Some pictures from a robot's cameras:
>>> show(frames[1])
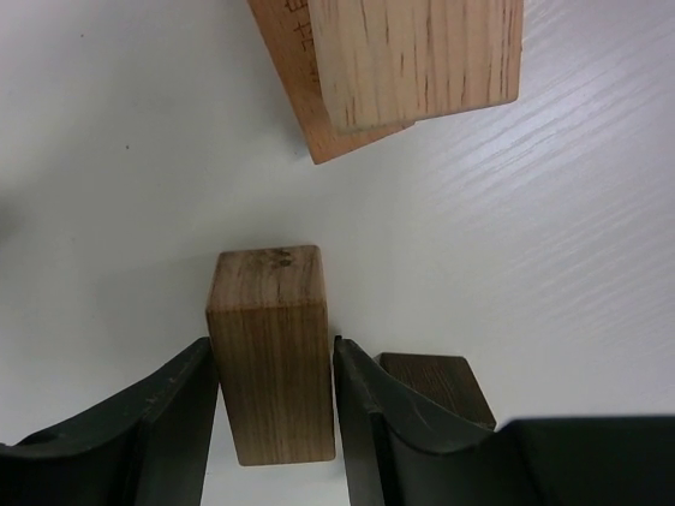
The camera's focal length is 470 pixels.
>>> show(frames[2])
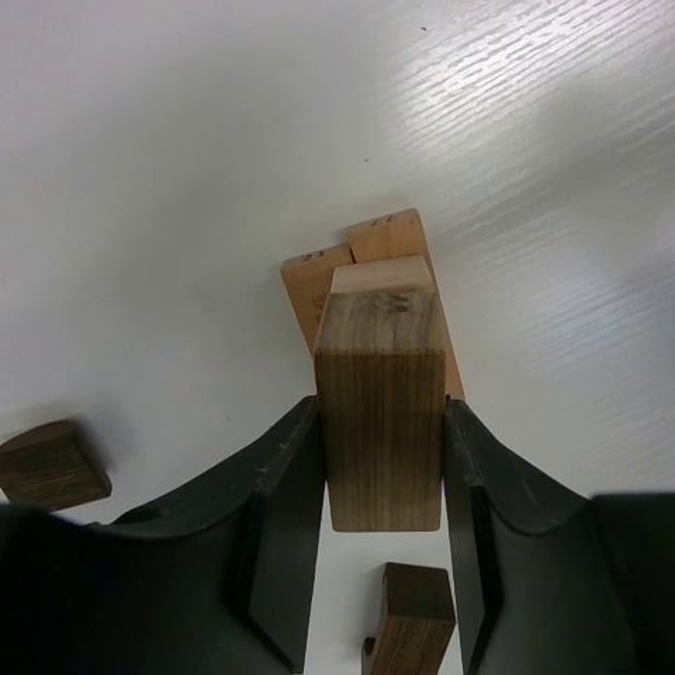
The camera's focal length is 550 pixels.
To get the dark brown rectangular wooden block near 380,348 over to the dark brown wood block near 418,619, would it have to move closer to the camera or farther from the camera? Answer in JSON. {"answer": "farther"}
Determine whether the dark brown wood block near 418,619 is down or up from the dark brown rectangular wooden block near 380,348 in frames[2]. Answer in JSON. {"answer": "down"}
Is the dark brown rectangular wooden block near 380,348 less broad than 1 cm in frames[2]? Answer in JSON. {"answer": false}
